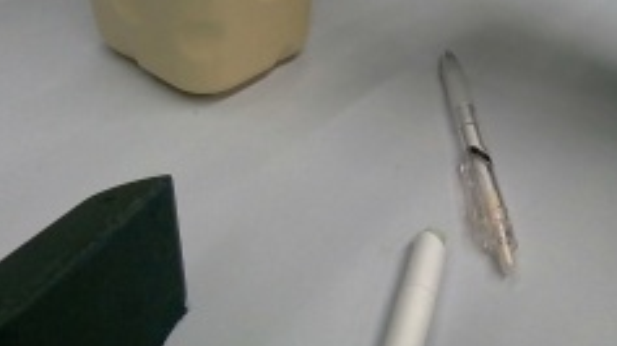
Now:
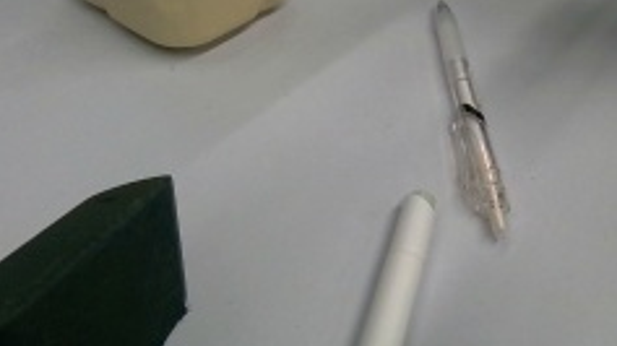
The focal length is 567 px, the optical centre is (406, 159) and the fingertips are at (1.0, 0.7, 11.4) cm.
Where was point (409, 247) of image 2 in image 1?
[421, 281]
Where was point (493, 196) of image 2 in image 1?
[501, 233]
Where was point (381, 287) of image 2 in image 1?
[395, 318]
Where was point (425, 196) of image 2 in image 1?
[436, 233]
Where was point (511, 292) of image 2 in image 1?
[520, 325]
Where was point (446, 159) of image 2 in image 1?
[455, 199]
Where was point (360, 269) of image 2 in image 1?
[374, 302]
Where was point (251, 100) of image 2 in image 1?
[269, 142]
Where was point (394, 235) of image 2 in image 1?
[407, 270]
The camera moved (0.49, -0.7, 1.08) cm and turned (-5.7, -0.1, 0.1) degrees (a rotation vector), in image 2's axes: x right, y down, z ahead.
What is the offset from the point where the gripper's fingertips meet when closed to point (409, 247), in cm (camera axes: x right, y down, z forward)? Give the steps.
In image 1: (421, 281)
Lens distortion: small
Without the rotation = (421, 281) rotated by (5.7, 0.1, -0.1) degrees = (422, 223)
Parallax in y = 223 - 247 = -24 px
Pixels from centre = 223 - 159 = 64 px
Depth = (focal length * move down - pixels from centre * move ahead) / parallax = (567 * (-0.7) - 64 * 1.08) / (-24) = (-396.9 - 69.12) / (-24) = -466.02 / (-24) = 19.4 cm
Right of the camera = (x - centre x) * depth / focal length = (409 - 406) * 19.4 / 567 = 0.1 cm
Down from the camera = (y - centre y) * depth / focal length = (247 - 159) * 19.4 / 567 = 3.0 cm
From the fingertips = (right, down, depth) - fingertips = (0.1, 3.0, 19.4) - (1.0, 0.7, 11.4) = (-0.9, 2.3, 8.0) cm
Would the fingertips close on that exact spot? no
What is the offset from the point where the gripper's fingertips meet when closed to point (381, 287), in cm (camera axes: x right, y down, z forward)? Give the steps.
In image 1: (395, 318)
Lens distortion: small
Without the rotation = (395, 318) rotated by (5.7, 0.1, -0.1) degrees = (396, 259)
Parallax in y = 259 - 287 = -28 px
Pixels from centre = 259 - 159 = 100 px
Depth = (focal length * move down - pixels from centre * move ahead) / parallax = (567 * (-0.7) - 100 * 1.08) / (-28) = (-396.9 - 108) / (-28) = -504.9 / (-28) = 18.0 cm
Right of the camera = (x - centre x) * depth / focal length = (381 - 406) * 18.0 / 567 = -0.8 cm
Down from the camera = (y - centre y) * depth / focal length = (287 - 159) * 18.0 / 567 = 4.1 cm
From the fingertips = (right, down, depth) - fingertips = (-0.8, 4.1, 18.0) - (1.0, 0.7, 11.4) = (-1.8, 3.4, 6.6) cm
Would the fingertips close on that exact spot? no
